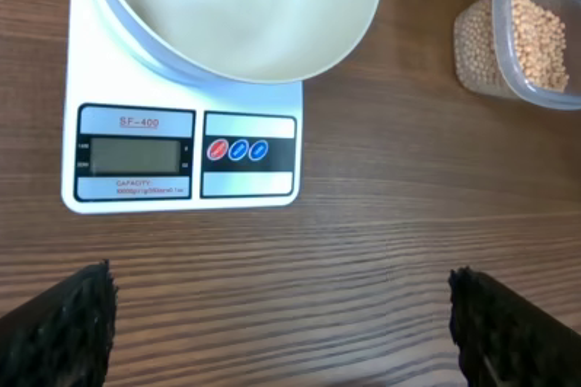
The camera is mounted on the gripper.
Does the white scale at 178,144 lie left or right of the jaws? left
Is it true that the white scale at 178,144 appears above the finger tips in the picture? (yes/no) yes
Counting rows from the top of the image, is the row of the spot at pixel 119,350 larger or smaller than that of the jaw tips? larger
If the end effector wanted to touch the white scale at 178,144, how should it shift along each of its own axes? left by 7.0 centimetres, down by 6.5 centimetres, forward by 18.3 centimetres
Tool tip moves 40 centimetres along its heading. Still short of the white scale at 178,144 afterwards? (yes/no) no
